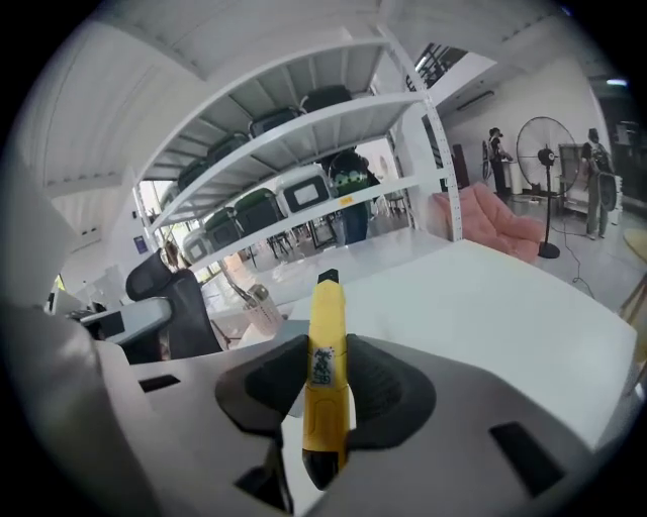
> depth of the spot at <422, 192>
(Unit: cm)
Around 110.9 centimeters.
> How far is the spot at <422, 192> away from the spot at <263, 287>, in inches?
Around 54.1 inches.
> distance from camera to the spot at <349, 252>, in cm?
Around 127.7 centimeters.
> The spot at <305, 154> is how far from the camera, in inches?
Around 42.2 inches.
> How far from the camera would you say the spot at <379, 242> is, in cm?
Around 128.0 centimeters.
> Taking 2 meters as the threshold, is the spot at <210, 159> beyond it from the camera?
No.
